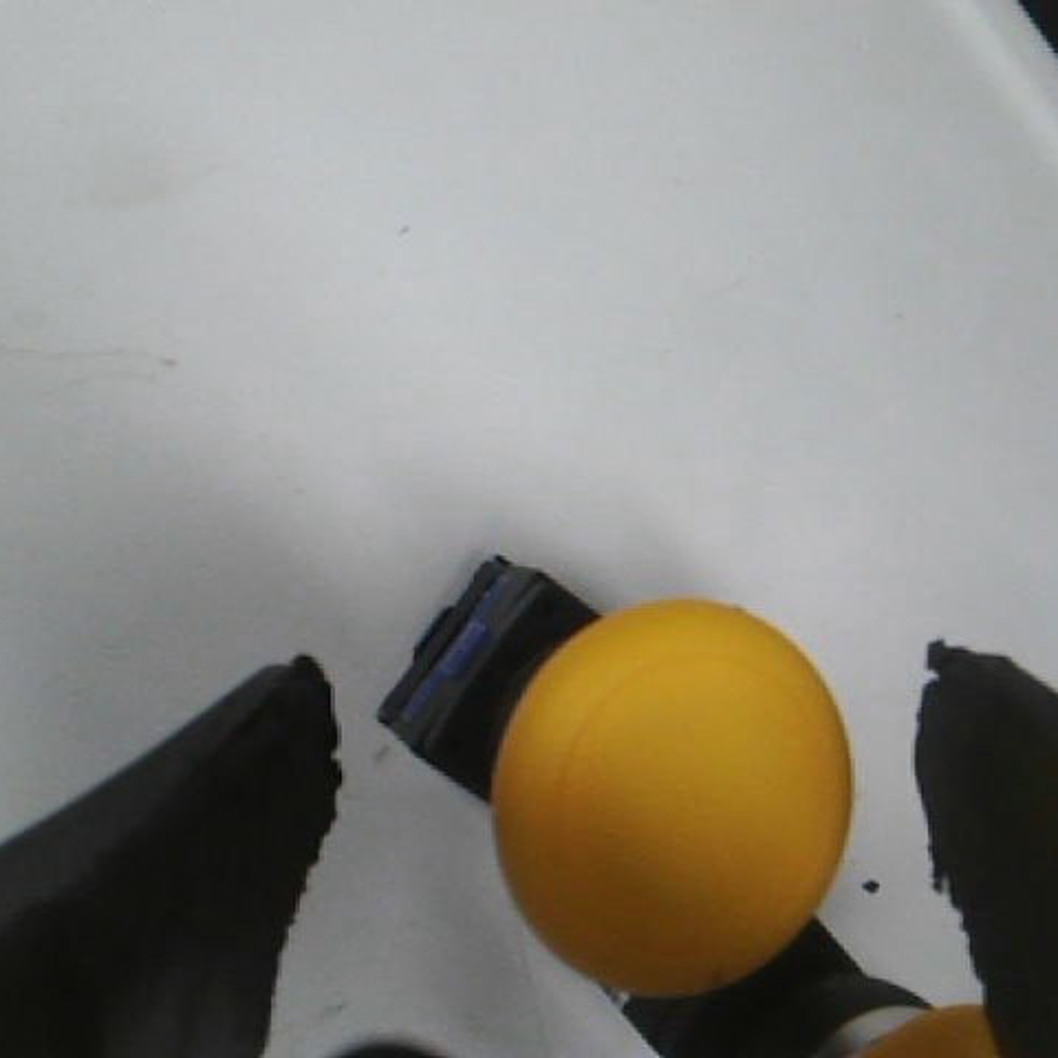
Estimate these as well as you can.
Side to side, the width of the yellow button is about 4 cm.
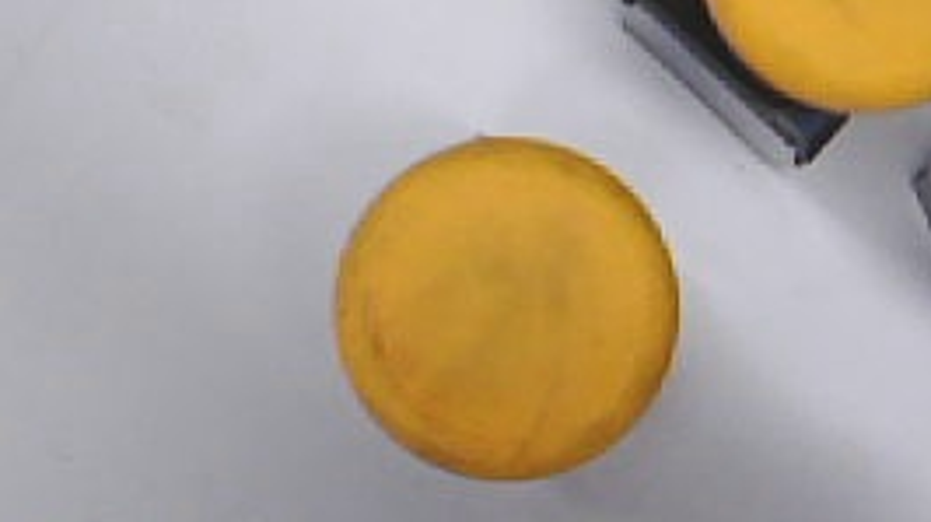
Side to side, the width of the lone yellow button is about 4 cm.
